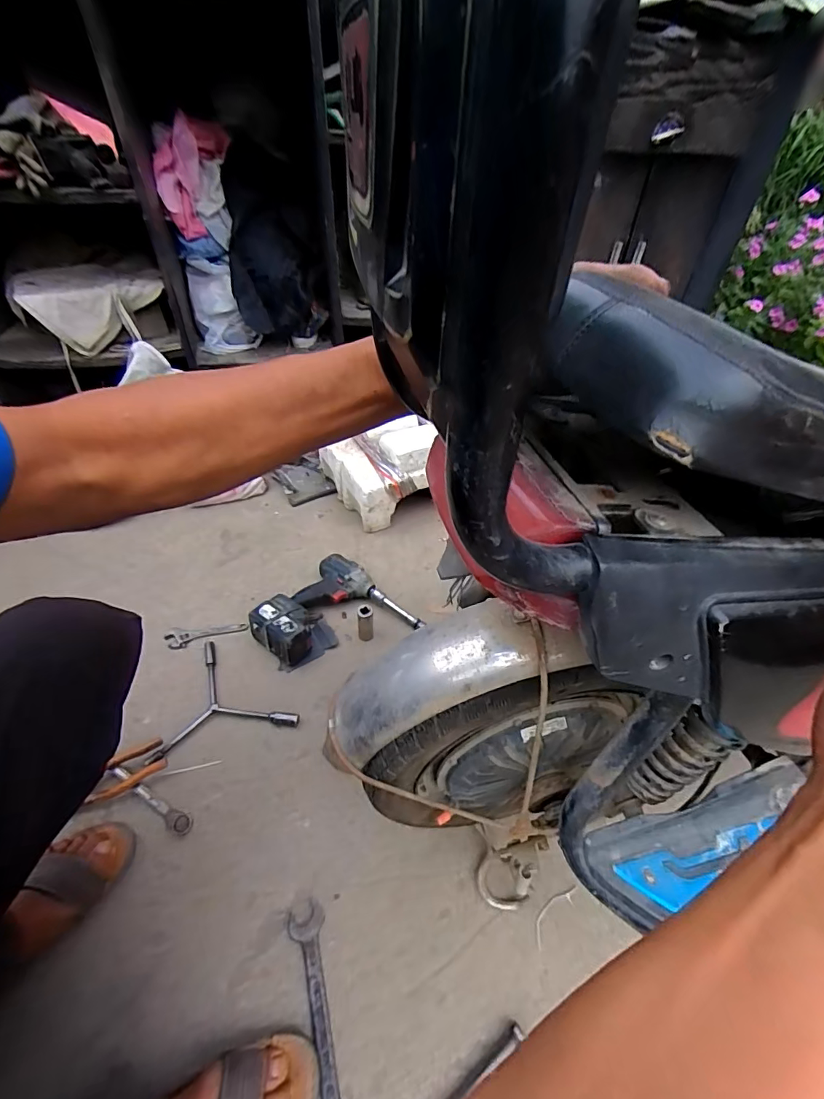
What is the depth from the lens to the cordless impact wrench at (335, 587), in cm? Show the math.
Edge pixels: (249, 614), (424, 624)
Actual size parallel to the image plane ≈ 33.3 cm
Size in the image = √((424 − 249)² + (624 − 614)²) = 175 px
Focal length ≈ 450 px
Depth = focal length × actual size / size in the image = 450 × 33.3 / 175 = 85.6 cm
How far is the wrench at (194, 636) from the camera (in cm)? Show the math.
Edge pixels: (163, 639), (247, 630)
Actual size parallel to the image plane ≈ 15.7 cm
Size in the image = √((247 − 163)² + (639 − 630)²) = 84 px
Depth = focal length × actual size / size in the image = 450 × 15.7 / 84 = 84.1 cm
